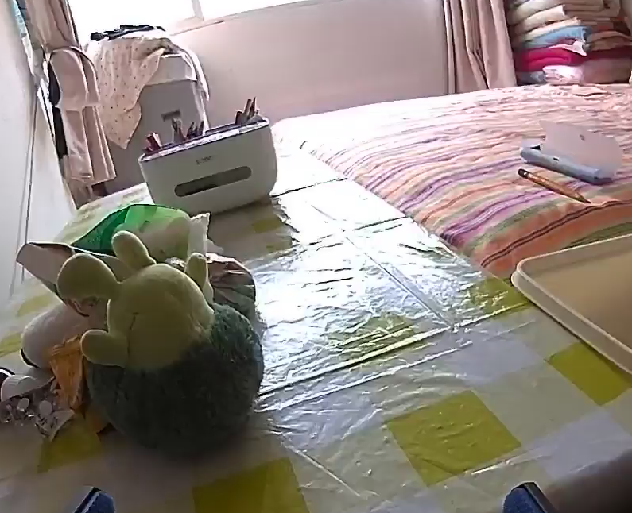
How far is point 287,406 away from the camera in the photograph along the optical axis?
290 millimetres

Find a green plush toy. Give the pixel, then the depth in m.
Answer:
(160,355), 0.245 m

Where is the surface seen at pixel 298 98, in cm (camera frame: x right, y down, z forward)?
(-10.2, -97.5, 290.2)

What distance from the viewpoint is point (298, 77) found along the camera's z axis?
2.862m

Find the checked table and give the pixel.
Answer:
(385, 348)

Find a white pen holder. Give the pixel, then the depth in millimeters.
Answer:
(209, 164), 689 millimeters

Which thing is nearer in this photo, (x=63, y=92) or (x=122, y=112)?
(x=63, y=92)

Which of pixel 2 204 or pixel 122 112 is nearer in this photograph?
pixel 2 204

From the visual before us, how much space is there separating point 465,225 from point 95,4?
2751 mm

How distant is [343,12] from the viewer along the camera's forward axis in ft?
9.154

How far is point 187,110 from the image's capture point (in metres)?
2.239

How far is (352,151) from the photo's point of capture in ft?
3.318

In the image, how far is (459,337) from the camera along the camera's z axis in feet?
1.062

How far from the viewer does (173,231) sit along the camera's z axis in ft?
1.294

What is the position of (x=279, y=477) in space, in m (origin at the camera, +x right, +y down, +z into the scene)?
(-0.019, 0.114, 0.236)

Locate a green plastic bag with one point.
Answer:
(117, 221)

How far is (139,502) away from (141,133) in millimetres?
2203

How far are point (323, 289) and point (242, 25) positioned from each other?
2687 mm

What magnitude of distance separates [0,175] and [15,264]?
260 mm

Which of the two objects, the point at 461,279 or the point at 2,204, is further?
the point at 2,204

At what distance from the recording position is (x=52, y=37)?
1.574 m
